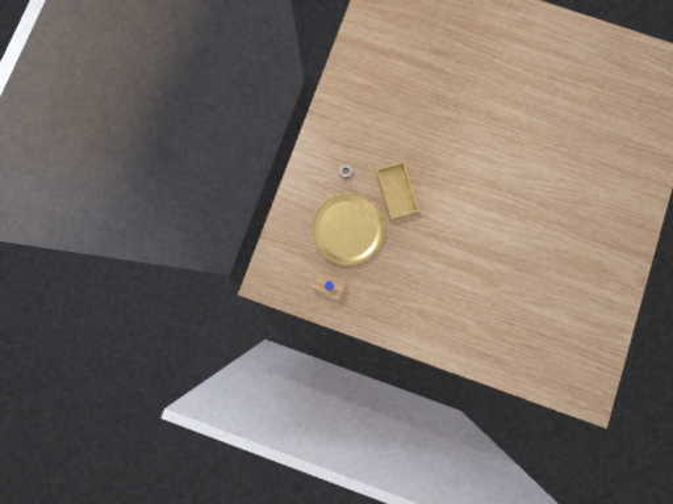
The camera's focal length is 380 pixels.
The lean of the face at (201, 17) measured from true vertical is 0°.
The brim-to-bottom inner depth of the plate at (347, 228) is 0.013 metres.
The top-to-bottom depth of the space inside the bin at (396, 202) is 0.022 metres.
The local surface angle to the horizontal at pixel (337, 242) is 0°.
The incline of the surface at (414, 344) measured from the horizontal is 0°.
